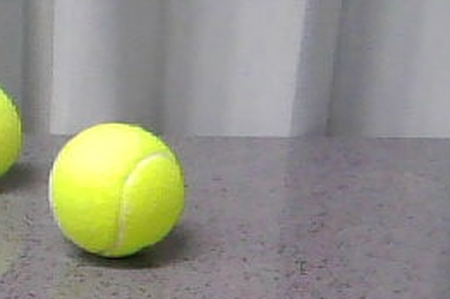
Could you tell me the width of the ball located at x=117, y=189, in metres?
0.066 m.

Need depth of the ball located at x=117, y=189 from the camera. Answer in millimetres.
399 mm.

